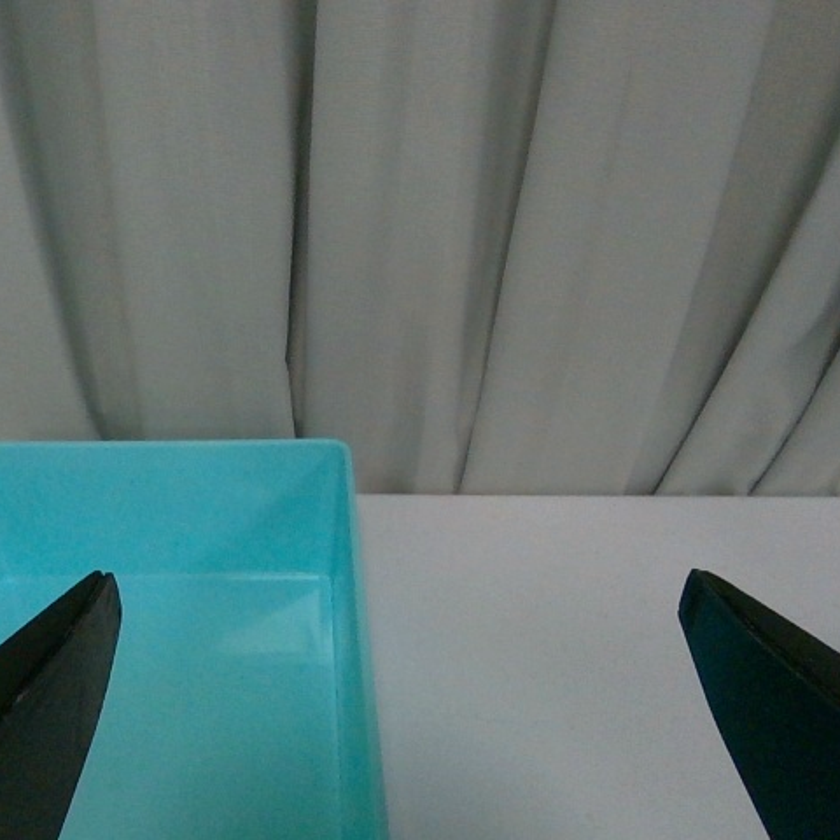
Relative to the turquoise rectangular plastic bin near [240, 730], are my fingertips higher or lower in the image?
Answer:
higher
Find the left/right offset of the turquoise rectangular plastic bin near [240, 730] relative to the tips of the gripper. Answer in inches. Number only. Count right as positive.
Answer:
-2.1
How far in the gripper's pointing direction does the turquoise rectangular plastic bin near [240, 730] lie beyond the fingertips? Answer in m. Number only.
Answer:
0.157
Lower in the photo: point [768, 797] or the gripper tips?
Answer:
point [768, 797]
